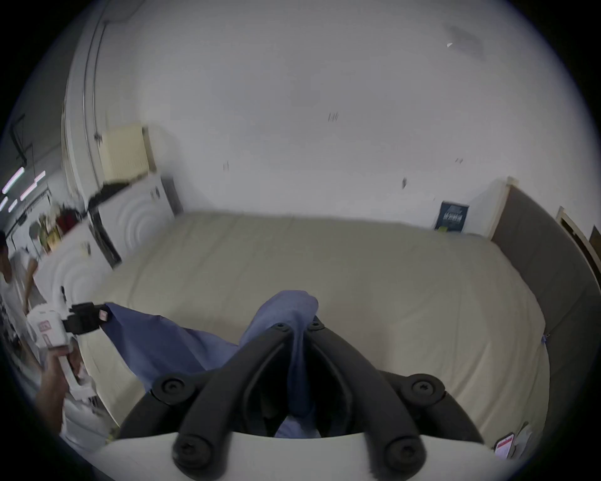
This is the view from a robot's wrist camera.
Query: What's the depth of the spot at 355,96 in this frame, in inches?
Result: 22.8 inches
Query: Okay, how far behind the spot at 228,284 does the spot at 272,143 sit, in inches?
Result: 10.2 inches
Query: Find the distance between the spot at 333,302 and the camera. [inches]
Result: 18.6 inches
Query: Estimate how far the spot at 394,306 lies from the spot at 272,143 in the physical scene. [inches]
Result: 34.8 inches
